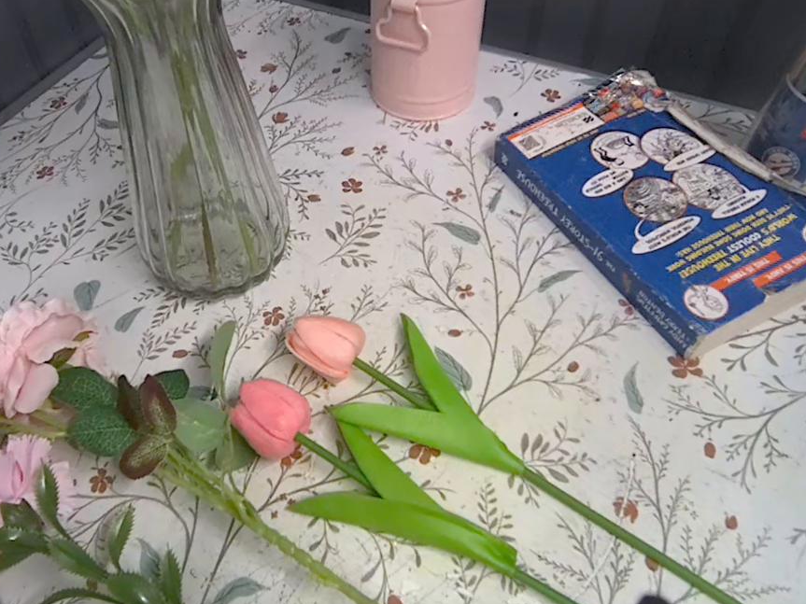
Which is at a greater distance from the camera, the pink pen cup seen at <422, 9> or the blue book seen at <715, 243>?
[A] the pink pen cup
[B] the blue book
Answer: A
Need to know how long the blue book seen at <715, 243> is before moving on.
[A] 8.4 centimetres
[B] 19.7 centimetres
[C] 30.1 centimetres
[D] 12.9 centimetres
Answer: B
